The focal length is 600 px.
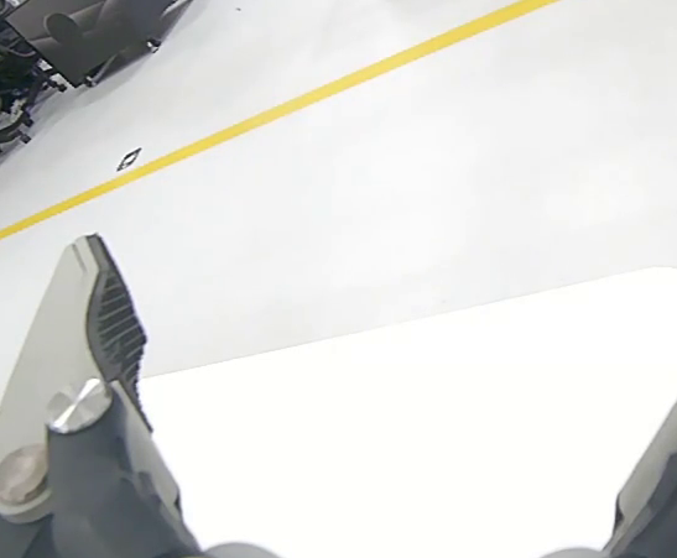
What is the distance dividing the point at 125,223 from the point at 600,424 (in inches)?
79.76

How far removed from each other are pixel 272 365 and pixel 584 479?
0.248m

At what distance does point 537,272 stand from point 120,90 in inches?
100.35

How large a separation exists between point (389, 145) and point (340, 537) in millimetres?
1324

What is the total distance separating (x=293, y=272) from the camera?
1.465m

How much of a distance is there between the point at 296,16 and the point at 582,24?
1360 mm

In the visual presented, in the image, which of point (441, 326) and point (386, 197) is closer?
point (441, 326)

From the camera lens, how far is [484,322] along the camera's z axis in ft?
1.187

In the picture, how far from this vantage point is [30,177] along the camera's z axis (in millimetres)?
2880

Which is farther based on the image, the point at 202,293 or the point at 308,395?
the point at 202,293

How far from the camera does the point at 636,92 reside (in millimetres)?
1173

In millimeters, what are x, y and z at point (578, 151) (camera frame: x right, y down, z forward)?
(507, -269, 1178)

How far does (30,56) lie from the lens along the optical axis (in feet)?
10.345

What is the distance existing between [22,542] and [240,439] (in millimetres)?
365

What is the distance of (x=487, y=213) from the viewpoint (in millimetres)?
1224

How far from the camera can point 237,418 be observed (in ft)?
1.489

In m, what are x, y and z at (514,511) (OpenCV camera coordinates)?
(0.086, 0.115, 0.293)

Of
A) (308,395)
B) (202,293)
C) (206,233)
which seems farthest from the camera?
(206,233)

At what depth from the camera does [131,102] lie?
9.074 ft

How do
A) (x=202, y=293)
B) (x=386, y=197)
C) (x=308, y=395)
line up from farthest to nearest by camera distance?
(x=202, y=293)
(x=386, y=197)
(x=308, y=395)

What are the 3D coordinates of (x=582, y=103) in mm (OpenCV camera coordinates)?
(552, -400, 1249)

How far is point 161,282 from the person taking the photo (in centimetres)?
176.5

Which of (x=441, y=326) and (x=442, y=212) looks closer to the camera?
(x=441, y=326)
